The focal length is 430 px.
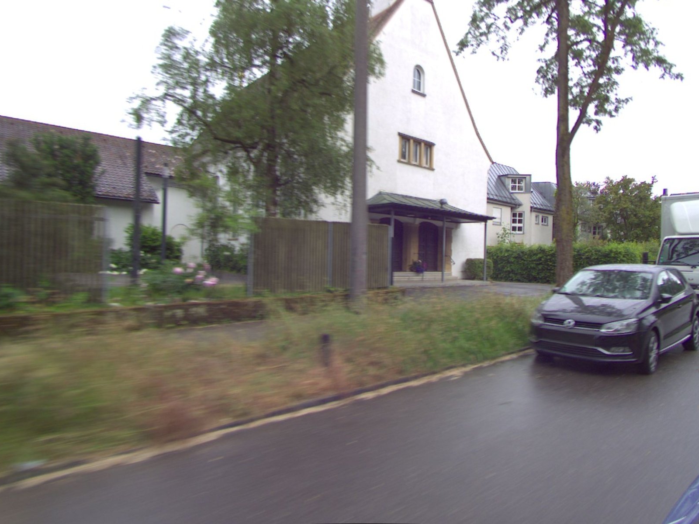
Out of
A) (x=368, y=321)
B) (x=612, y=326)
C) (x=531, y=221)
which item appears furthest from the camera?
(x=531, y=221)

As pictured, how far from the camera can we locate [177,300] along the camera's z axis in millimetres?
8275

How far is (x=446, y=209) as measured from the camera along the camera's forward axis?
18.4 metres

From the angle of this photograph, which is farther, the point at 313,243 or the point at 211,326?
the point at 313,243

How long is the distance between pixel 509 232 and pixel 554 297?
2873 centimetres

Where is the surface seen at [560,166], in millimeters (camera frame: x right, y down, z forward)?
(5180, -2266, 10431)

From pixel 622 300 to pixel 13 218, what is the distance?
942 centimetres

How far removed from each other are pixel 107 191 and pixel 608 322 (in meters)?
19.7

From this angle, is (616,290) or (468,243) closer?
(616,290)

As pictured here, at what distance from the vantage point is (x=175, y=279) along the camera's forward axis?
8430 mm

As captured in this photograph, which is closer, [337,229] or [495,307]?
[495,307]

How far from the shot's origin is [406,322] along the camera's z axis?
7.07 meters

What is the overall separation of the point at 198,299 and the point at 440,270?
15.2 metres

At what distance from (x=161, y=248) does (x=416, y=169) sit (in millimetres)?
11511

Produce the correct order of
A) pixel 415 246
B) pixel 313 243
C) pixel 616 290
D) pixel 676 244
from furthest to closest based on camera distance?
1. pixel 415 246
2. pixel 676 244
3. pixel 313 243
4. pixel 616 290

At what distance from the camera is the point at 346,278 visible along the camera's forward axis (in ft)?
34.7

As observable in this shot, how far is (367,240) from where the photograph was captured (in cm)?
984

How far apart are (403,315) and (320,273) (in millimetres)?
3429

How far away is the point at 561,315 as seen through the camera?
607 cm

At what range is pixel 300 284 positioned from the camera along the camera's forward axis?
980 centimetres

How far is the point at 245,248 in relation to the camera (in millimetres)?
8916

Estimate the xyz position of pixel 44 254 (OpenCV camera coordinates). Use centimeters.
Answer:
(-561, -13, 822)

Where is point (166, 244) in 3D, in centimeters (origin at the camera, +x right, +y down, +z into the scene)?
(-765, -71, 1848)
